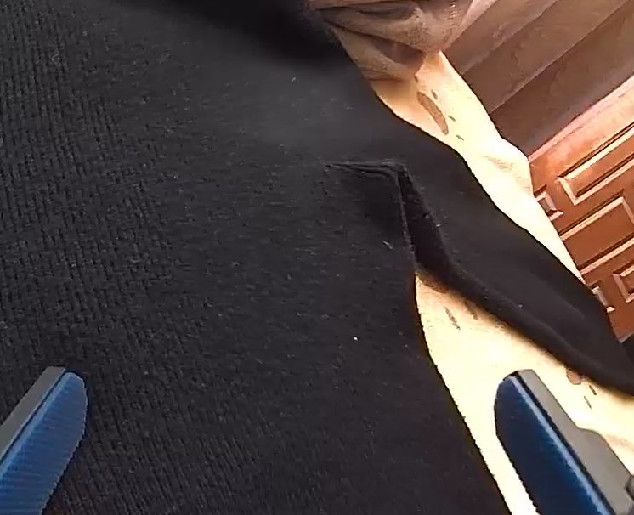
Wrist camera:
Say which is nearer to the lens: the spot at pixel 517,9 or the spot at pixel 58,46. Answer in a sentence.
Of the spot at pixel 517,9 and the spot at pixel 58,46, the lower depth value goes to the spot at pixel 58,46.

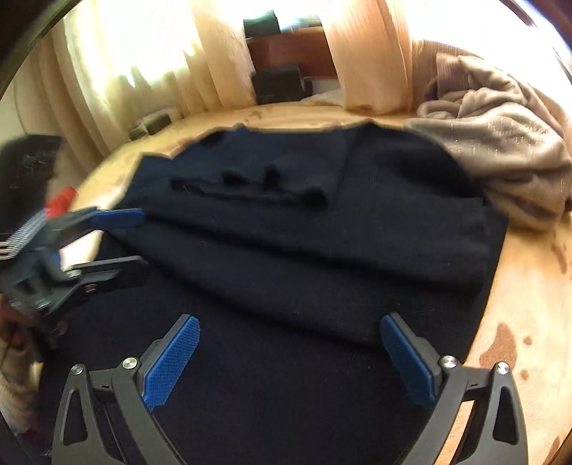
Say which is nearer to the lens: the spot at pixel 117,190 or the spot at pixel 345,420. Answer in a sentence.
Of the spot at pixel 117,190 and the spot at pixel 345,420, the lower depth value goes to the spot at pixel 345,420.

